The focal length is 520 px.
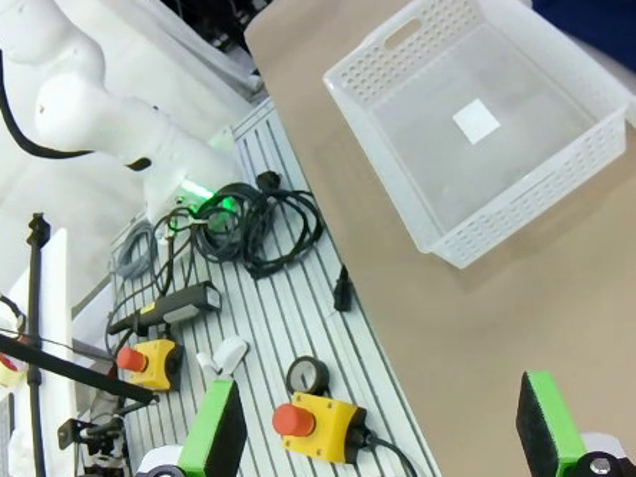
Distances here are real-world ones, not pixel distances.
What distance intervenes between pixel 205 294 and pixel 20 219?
1.46 m

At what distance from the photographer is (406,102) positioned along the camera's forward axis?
60.1cm

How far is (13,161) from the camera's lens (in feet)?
5.73

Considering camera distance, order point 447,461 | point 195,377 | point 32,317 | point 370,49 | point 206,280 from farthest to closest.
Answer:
point 32,317
point 206,280
point 195,377
point 370,49
point 447,461

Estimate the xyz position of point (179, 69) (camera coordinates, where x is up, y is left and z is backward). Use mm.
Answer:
(677, 568, -1988)

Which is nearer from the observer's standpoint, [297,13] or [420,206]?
[420,206]

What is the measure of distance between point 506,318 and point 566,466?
35.0 cm

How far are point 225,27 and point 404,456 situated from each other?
2.40 metres

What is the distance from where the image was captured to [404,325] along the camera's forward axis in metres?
0.48

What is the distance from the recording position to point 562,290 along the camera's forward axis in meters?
0.40

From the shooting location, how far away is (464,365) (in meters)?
0.43

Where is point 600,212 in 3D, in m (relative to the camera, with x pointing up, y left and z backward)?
(0.023, -0.246, -0.408)

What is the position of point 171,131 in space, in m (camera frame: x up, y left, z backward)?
(0.190, 0.265, -0.896)

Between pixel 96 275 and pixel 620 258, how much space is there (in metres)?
2.31

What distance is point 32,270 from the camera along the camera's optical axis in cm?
116.5

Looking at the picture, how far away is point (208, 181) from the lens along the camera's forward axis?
0.94 m

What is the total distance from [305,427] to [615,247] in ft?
1.26

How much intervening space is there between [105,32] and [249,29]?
1104 millimetres

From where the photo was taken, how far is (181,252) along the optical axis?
3.167ft

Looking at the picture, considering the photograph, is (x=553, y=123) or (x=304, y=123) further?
(x=304, y=123)

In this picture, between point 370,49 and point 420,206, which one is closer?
point 420,206

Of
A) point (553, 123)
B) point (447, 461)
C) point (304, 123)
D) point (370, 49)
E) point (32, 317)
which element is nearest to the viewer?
point (447, 461)

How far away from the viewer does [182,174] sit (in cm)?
90.9
